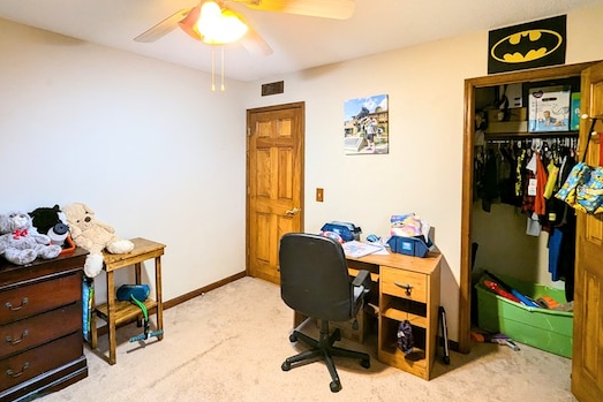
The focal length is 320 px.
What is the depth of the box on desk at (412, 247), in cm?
237.1
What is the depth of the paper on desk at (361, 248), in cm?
250.8
